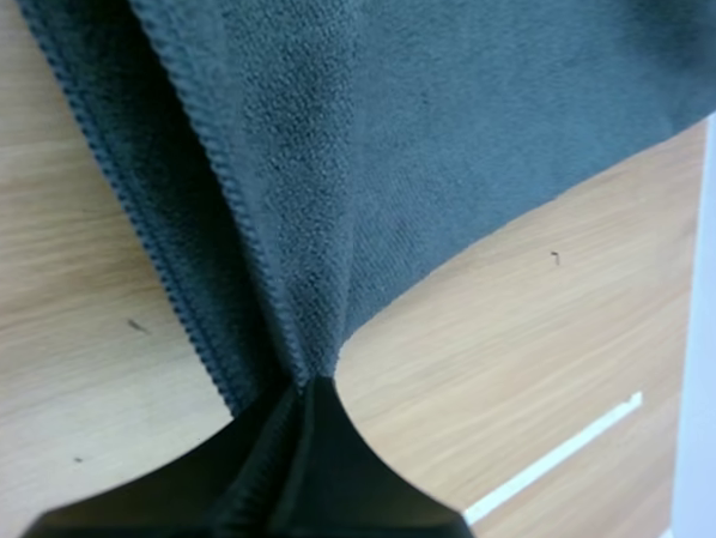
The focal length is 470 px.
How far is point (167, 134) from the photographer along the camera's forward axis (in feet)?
0.387

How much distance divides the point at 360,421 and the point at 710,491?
0.332m

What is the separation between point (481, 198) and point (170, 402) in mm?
144

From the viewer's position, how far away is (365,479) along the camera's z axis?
65 millimetres

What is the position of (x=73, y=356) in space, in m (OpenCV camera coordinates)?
(-0.085, 0.026, 0.137)

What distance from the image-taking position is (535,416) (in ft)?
0.854

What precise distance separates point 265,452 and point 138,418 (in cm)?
9.7

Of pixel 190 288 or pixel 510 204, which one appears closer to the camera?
pixel 190 288

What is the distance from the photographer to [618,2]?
0.210 metres

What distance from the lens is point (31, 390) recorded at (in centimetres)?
13.3

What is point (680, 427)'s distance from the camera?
0.360 metres

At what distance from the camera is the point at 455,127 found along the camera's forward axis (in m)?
0.182

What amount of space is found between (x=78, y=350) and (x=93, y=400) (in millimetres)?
17

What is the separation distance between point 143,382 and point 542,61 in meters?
0.200

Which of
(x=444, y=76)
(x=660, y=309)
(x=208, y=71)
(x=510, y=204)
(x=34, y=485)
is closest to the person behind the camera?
(x=208, y=71)

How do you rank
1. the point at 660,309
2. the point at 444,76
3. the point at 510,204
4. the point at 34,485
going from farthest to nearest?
the point at 660,309 → the point at 510,204 → the point at 444,76 → the point at 34,485

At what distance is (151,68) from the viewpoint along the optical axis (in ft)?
0.378

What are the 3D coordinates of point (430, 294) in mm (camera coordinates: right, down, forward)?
(32, 11, 203)

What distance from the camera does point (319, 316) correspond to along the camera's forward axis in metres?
0.133

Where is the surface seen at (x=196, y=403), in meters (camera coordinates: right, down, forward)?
(-0.055, 0.046, 0.159)

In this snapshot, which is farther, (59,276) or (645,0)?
(645,0)

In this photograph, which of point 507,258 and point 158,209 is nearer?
point 158,209

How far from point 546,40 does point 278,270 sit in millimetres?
157
